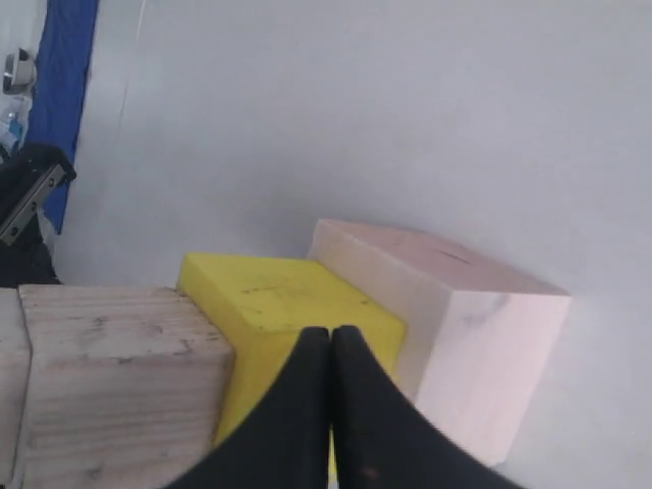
camera range to the spot at pixel <259, 205> - 16.6 inches.
further back: the spot at pixel <620, 252> or the spot at pixel <511, 230> - The spot at pixel <511, 230>.
more distant: the spot at pixel <642, 277> or the spot at pixel <252, 149> - The spot at pixel <252, 149>.
the spot at pixel <271, 374> z-depth - 5.7 inches.
